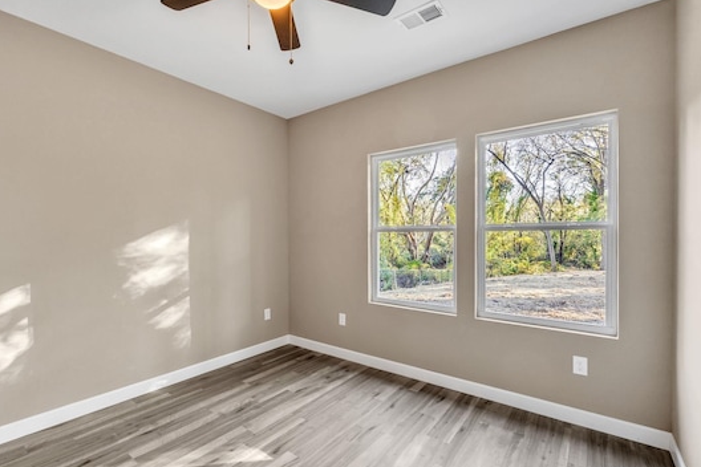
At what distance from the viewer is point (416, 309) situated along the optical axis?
3.24 meters

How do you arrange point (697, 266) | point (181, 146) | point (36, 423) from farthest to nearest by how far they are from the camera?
point (181, 146) > point (36, 423) > point (697, 266)

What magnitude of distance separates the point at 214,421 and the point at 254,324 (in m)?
1.39

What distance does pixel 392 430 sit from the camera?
92.7 inches

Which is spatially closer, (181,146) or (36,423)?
(36,423)

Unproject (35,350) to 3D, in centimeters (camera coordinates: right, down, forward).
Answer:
(-215, 80, 218)

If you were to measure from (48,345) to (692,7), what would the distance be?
4.30 m

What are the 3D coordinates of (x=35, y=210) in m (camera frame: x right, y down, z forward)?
(-2.14, -0.15, 2.22)

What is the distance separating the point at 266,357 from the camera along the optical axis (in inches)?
144

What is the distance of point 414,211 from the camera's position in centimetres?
340

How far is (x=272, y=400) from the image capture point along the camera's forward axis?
273 cm

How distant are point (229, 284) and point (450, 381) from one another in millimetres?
2306

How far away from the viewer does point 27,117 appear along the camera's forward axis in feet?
7.25

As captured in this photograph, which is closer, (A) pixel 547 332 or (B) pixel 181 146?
(A) pixel 547 332

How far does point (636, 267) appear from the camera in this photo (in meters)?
2.32

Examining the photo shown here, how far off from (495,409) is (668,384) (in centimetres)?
104

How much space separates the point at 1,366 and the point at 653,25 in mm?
4616

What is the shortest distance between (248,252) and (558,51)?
317 centimetres

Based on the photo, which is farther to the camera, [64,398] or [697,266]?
[64,398]

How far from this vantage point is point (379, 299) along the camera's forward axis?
356 centimetres

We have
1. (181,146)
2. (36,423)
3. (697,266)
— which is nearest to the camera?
(697,266)

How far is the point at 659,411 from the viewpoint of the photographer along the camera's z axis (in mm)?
2233

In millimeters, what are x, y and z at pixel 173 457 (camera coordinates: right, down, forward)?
(-1082, 1361, 1971)
